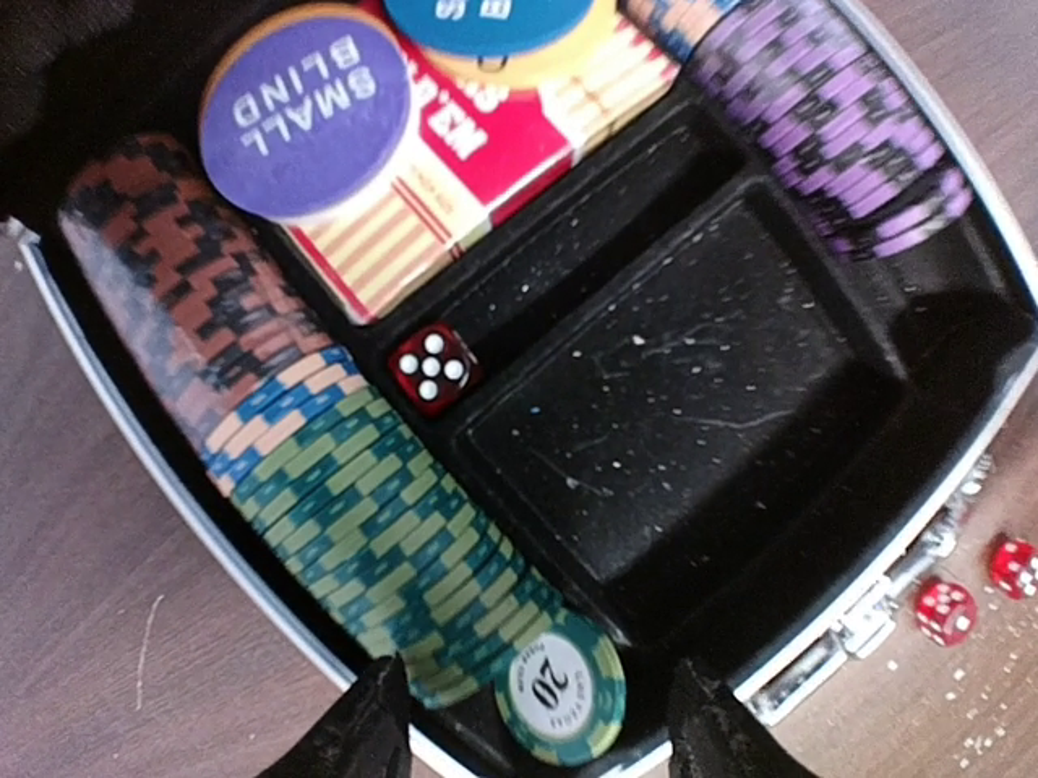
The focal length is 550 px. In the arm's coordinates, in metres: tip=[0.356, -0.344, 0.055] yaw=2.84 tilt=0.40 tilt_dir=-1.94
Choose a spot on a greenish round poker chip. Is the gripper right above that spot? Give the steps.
Greenish round poker chip: at (560, 696)
Where the gripper would land: (535, 637)
Offset right in the image ≈ 0.005 m
Offset up in the image ≈ -0.014 m
Image right, in the arm's axes = (cos(yaw), sin(yaw)) = (cos(2.84), sin(2.84)) = (-0.955, 0.297)
Image up, in the arm's axes = (-sin(yaw), cos(yaw)) = (-0.297, -0.955)
Move = offset right * image right + offset up * image up = 0.005 * (-0.955, 0.297) + (-0.014) * (-0.297, -0.955) = (-0.001, 0.015) m
Target = tip + move = (0.356, -0.344) + (-0.001, 0.015) = (0.355, -0.329) m
Length of the move = sqrt((-0.001)^2 + 0.015^2) = 0.015 m
Lined up (within 0.02 m)? 0.015 < 0.02, so yes
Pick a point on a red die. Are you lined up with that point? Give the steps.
Red die: at (946, 608)
Where the gripper would land: (535, 637)
Offset right in the image ≈ 0.133 m
Offset up in the image ≈ -0.012 m (measured in the arm's xy plane; from this camera angle, the point appears above the landing spot)
Image right, in the arm's axes = (cos(yaw), sin(yaw)) = (cos(2.84), sin(2.84)) = (-0.955, 0.297)
Image up, in the arm's axes = (-sin(yaw), cos(yaw)) = (-0.297, -0.955)
Move = offset right * image right + offset up * image up = 0.133 * (-0.955, 0.297) + (-0.012) * (-0.297, -0.955) = (-0.123, 0.051) m
Target = tip + move = (0.356, -0.344) + (-0.123, 0.051) = (0.233, -0.293) m
Length of the move = sqrt((-0.123)^2 + 0.051^2) = 0.133 m
Lined up (within 0.02 m)? 0.133 >= 0.02, so no
